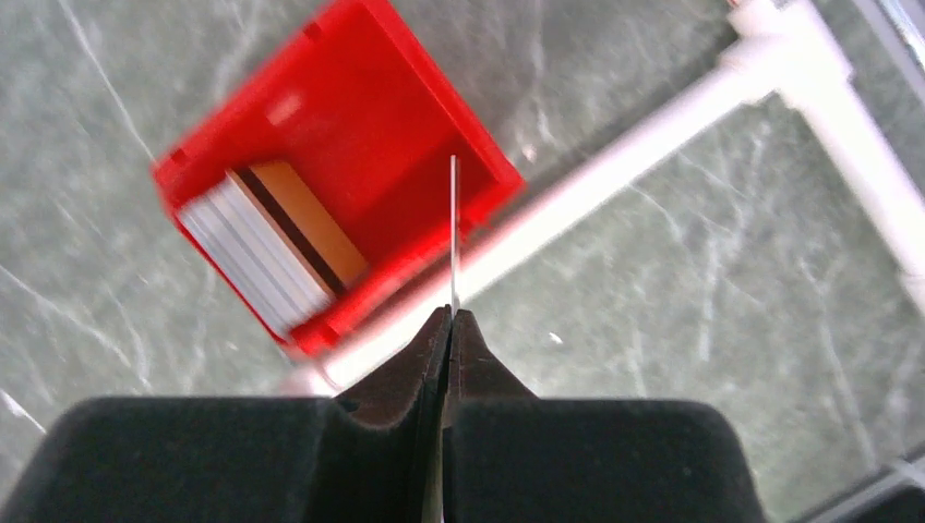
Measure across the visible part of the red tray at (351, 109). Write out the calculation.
True size ≈ 11.9 cm
Opposite edges: (252, 77), (413, 275)
Apparent size = √((413 - 252)² + (275 - 77)²) = 255 px
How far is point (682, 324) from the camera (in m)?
0.310
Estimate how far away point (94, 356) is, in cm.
33.6
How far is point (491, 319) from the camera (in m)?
0.316
